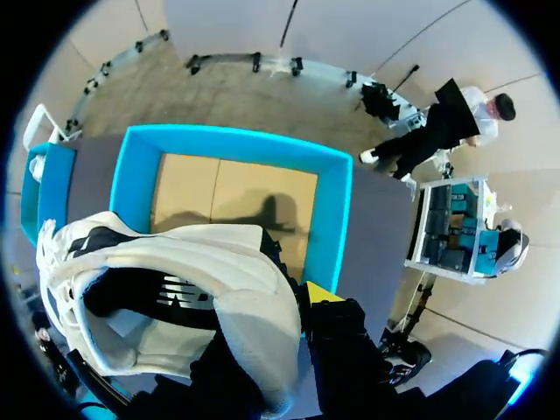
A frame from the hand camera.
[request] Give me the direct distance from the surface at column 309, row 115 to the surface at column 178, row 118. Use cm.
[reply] 96.5 cm
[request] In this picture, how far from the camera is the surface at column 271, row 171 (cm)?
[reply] 37.1 cm
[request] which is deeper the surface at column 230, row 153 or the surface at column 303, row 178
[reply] the surface at column 303, row 178
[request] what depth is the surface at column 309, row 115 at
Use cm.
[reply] 121.5 cm
